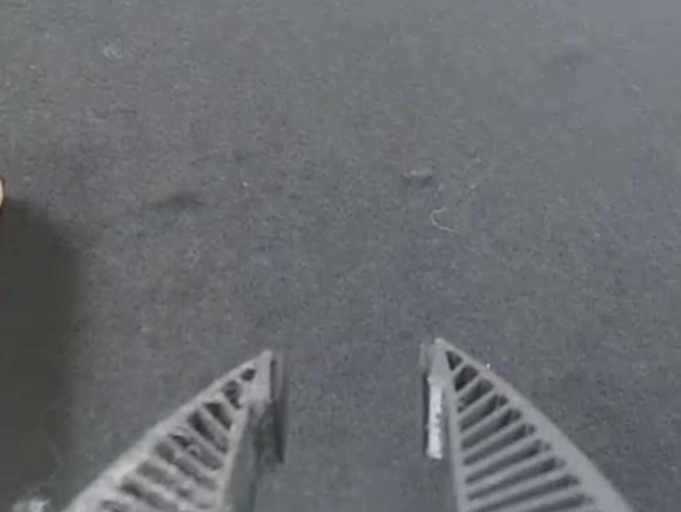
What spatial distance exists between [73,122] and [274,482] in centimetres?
15.7

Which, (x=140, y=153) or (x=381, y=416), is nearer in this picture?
(x=381, y=416)

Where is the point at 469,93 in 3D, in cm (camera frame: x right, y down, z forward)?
(5.2, -6.6, 30.6)

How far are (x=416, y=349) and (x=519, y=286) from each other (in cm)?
4.4

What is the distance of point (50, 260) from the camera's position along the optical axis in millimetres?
242

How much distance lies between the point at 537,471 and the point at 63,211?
0.653ft

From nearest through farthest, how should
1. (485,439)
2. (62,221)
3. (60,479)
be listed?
(485,439), (60,479), (62,221)

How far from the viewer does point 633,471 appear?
211 mm

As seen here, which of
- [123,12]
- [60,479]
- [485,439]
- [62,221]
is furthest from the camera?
[123,12]

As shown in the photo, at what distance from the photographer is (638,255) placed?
0.852ft

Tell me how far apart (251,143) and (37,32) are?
107 millimetres

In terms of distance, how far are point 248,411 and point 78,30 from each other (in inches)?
9.70

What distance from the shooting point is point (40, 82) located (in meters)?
0.29

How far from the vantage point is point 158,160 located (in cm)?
27.2

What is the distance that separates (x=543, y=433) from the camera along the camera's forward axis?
105 millimetres

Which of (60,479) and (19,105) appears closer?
(60,479)

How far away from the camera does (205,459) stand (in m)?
0.11

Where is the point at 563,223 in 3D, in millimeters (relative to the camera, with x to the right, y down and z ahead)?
(79, -12, 267)

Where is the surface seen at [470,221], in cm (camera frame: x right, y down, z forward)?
(4.6, -1.2, 26.5)

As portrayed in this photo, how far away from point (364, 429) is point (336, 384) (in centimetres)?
1.6

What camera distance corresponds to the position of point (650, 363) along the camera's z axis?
0.764ft

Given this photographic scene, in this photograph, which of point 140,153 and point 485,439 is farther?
point 140,153

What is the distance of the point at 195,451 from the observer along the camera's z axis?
4.26 inches
